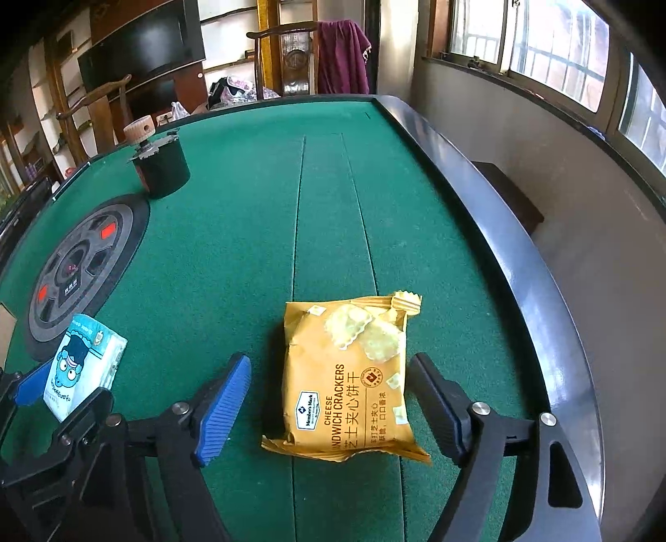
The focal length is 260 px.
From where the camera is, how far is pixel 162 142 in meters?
0.190

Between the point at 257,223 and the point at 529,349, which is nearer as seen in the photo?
the point at 529,349

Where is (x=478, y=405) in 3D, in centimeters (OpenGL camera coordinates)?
(5.0, -4.0, -6.9)

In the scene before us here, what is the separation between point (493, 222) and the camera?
6.95 inches

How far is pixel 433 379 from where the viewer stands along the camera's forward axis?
0.086 meters

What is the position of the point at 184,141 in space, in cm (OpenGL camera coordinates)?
(-24.1, 24.3, -32.4)

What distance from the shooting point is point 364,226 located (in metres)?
0.182

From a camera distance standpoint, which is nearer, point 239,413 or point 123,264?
point 239,413

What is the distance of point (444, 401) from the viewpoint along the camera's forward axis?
75 mm

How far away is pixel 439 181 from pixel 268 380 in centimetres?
22.6

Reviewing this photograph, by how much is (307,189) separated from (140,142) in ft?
0.629

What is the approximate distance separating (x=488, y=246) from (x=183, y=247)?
230mm

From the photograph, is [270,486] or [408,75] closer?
[270,486]

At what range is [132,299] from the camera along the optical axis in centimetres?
14.7

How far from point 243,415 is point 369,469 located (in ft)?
0.211

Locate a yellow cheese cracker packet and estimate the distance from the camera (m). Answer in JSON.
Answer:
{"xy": [347, 379], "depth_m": 0.092}

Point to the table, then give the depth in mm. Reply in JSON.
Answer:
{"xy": [479, 175], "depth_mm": 227}

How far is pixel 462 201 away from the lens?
18.9 cm

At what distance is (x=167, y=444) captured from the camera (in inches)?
2.04
